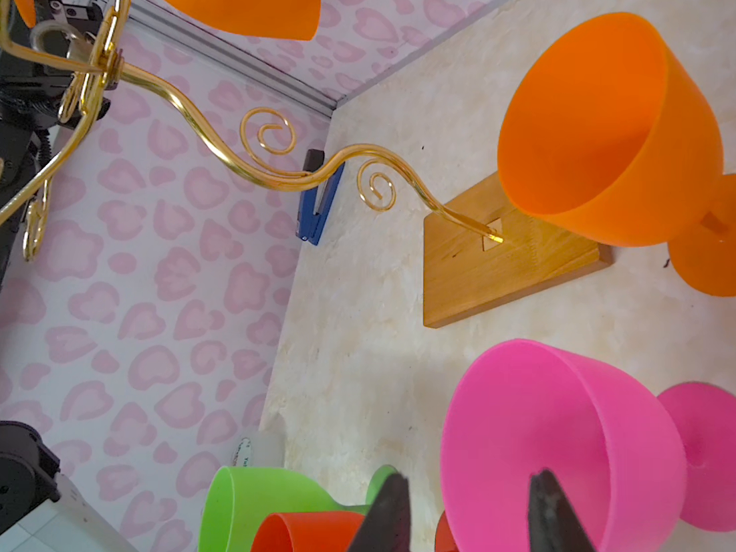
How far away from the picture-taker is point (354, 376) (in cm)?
60.9

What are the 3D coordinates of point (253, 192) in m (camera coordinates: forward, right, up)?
(0.926, -0.210, 0.154)

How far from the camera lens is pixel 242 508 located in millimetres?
391

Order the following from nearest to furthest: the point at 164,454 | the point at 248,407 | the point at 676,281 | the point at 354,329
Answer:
the point at 676,281 → the point at 354,329 → the point at 164,454 → the point at 248,407

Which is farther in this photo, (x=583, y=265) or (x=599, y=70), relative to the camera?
(x=583, y=265)

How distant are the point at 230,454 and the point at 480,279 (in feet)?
2.260

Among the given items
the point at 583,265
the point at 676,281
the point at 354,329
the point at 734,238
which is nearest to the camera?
the point at 734,238

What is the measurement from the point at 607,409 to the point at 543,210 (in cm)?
8.3

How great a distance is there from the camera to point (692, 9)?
28.6 centimetres

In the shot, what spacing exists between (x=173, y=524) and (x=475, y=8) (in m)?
0.922

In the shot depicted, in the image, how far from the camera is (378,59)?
30.02 inches

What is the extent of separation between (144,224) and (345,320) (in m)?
0.408

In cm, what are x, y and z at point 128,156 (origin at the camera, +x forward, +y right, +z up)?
(83.4, -38.2, 19.0)

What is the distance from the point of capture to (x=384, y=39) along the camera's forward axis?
0.702 m

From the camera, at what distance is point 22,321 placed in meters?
0.787

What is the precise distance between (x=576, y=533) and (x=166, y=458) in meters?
0.914

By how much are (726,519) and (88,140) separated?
920 mm

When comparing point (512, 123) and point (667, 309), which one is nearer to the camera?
point (512, 123)

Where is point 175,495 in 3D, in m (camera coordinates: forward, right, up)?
(0.884, -0.312, -0.347)

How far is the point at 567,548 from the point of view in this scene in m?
0.069

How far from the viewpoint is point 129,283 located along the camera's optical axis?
2.766ft

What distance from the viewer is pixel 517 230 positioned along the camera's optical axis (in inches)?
14.74

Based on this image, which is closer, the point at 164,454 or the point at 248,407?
the point at 164,454
